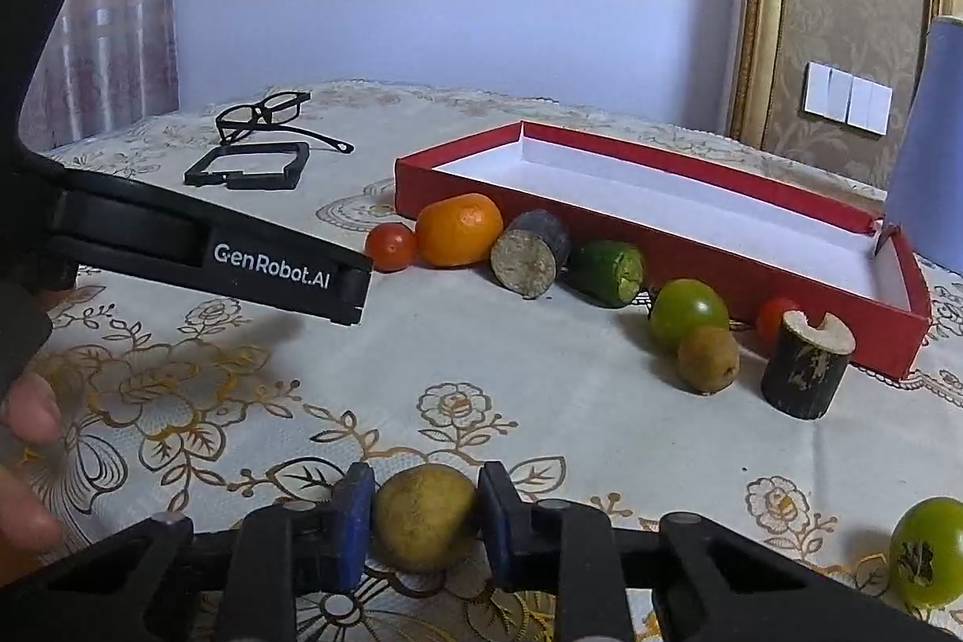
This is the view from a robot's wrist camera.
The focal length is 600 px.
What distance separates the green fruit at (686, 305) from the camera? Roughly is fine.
Looks like 23 cm.
